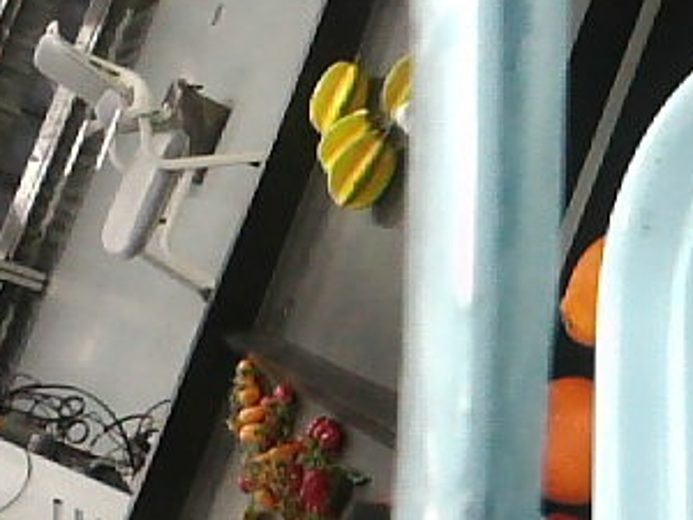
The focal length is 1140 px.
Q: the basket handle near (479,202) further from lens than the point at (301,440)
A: no
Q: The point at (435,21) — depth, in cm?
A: around 8.1 cm
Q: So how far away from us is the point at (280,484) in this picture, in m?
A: around 1.256 m
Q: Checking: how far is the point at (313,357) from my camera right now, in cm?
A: around 135.3 cm
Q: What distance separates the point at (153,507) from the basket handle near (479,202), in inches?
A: around 60.6 in
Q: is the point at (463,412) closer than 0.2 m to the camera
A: yes
